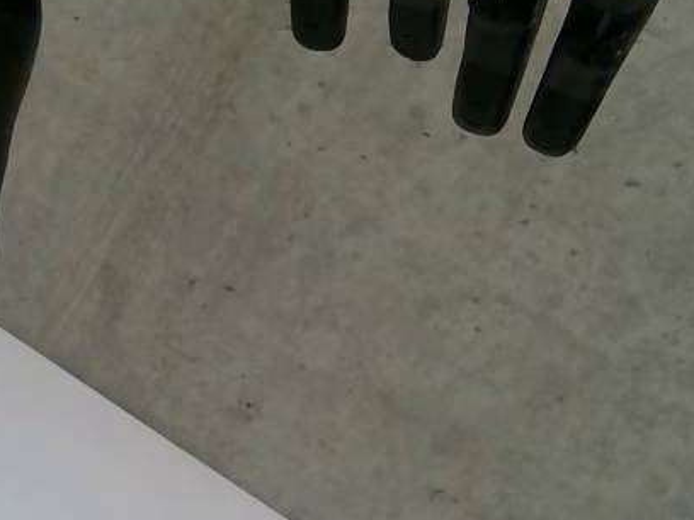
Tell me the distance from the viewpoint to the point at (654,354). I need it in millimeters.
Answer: 625
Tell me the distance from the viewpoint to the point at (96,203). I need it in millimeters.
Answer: 662
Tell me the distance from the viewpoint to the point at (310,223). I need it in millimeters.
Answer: 645
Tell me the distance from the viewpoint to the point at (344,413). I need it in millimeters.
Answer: 650
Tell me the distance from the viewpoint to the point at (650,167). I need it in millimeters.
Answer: 620
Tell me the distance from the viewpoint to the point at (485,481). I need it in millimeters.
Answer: 642
